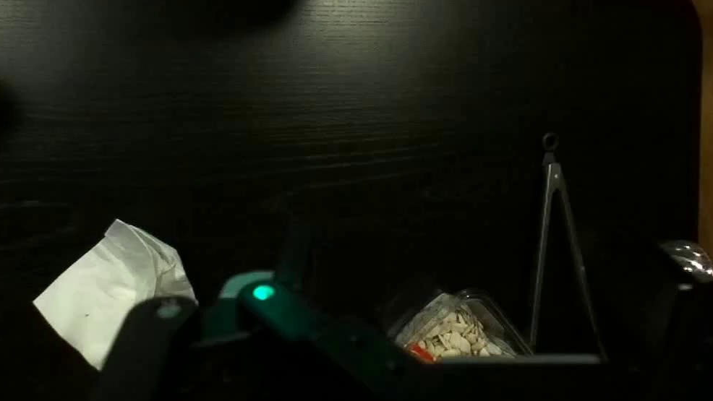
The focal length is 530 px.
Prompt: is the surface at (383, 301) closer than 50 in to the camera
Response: Yes.

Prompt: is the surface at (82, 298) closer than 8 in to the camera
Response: No.

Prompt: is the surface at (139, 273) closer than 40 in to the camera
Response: Yes.

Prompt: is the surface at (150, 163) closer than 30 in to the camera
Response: Yes.

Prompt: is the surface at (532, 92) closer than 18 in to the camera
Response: No.

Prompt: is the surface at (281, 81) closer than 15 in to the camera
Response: No.

